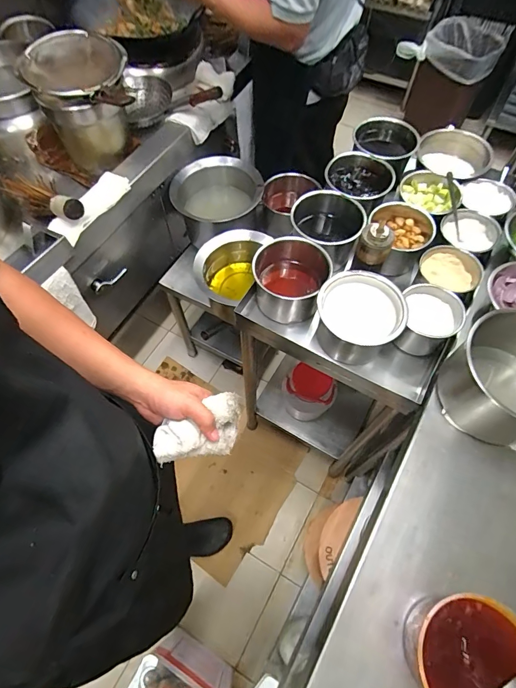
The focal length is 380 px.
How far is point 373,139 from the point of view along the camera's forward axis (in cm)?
99.3

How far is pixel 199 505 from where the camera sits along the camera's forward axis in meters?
1.275

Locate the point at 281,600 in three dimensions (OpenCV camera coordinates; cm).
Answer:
(7.1, 78.7, 112.1)

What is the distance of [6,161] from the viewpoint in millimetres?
1075

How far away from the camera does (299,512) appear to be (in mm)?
1256

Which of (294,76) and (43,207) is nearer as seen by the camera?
(43,207)

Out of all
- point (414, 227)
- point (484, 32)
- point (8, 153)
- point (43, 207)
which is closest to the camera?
point (414, 227)

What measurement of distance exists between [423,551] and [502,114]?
2.286 m

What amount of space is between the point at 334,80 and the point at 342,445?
3.639 ft

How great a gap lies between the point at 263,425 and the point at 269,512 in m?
0.305

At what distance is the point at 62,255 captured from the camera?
879mm

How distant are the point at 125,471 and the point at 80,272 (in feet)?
2.877

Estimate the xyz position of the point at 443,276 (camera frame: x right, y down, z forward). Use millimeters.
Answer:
(374, -136, 779)

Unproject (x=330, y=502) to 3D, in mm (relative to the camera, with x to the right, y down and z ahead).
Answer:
(249, 548, 1284)

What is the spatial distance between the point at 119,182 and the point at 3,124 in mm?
415

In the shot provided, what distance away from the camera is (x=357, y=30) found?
3.504 feet

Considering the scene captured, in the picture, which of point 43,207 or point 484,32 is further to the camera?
point 484,32

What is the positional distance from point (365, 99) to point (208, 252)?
2.097 metres

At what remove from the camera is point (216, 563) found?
118.7 centimetres

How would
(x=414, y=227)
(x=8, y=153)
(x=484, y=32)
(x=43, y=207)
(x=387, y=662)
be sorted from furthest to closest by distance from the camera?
(x=484, y=32), (x=8, y=153), (x=43, y=207), (x=414, y=227), (x=387, y=662)

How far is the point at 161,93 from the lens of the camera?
1.151 metres

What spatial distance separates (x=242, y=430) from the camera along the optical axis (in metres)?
1.386

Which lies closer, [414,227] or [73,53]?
[414,227]
